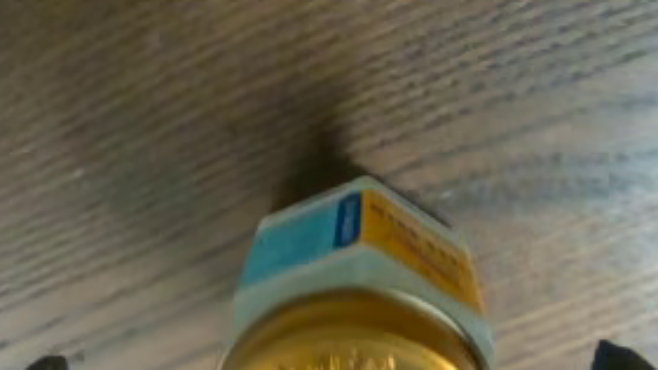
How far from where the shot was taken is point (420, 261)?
0.119 m

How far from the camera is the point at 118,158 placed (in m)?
0.144

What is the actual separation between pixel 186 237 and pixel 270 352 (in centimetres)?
5.4

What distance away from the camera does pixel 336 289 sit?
106 millimetres

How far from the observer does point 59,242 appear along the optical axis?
0.151m

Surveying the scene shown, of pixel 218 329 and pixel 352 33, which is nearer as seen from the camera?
pixel 352 33

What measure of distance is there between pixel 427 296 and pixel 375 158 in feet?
0.129

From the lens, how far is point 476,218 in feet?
0.476

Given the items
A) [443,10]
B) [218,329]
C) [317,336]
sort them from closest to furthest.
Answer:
[317,336] → [443,10] → [218,329]

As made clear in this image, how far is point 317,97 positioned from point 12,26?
5.7 centimetres

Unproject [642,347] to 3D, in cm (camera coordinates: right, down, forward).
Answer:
(6.1, 3.2, 15.3)

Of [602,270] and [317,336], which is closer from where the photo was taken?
[317,336]

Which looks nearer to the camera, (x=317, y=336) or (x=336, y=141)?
(x=317, y=336)

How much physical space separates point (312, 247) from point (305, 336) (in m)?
0.022

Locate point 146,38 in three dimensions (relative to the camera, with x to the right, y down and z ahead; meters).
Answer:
(-0.033, -0.027, 0.135)

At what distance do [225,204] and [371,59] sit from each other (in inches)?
1.56

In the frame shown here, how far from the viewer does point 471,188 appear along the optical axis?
14.3 cm

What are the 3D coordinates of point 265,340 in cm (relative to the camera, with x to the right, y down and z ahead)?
(-0.8, 2.0, 10.2)

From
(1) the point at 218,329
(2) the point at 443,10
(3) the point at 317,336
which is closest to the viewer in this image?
(3) the point at 317,336

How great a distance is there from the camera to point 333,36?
0.134 m

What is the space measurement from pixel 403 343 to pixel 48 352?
9.4cm

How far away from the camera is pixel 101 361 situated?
16.1 centimetres

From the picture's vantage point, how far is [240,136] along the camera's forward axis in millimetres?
141
